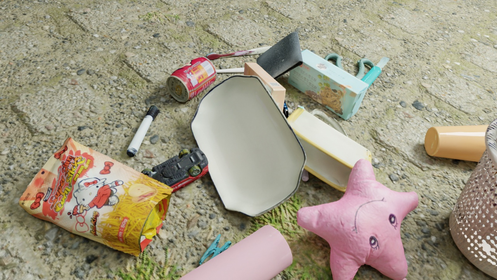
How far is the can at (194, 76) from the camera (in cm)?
75.2
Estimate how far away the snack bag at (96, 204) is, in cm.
52.9
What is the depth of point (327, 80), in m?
0.76
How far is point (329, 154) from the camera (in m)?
0.63
